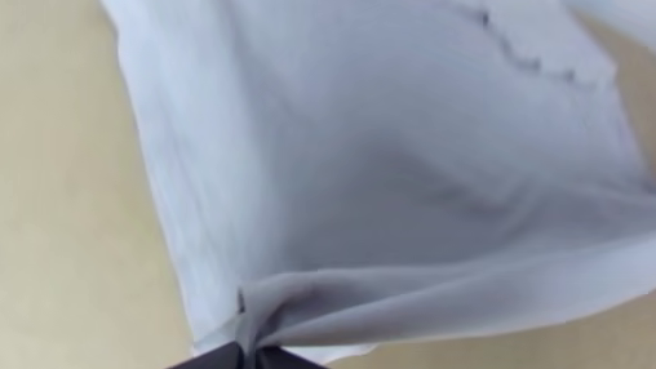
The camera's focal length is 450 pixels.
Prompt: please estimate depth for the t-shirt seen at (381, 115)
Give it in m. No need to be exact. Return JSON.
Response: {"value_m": 0.34}

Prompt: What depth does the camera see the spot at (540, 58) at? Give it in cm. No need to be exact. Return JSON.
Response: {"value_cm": 47}

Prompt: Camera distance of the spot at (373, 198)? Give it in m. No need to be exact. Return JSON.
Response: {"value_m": 0.30}

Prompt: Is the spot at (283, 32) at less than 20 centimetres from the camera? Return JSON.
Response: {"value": false}

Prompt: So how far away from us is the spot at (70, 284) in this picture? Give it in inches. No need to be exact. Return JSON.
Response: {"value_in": 9}

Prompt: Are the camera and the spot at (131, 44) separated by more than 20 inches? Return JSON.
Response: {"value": false}

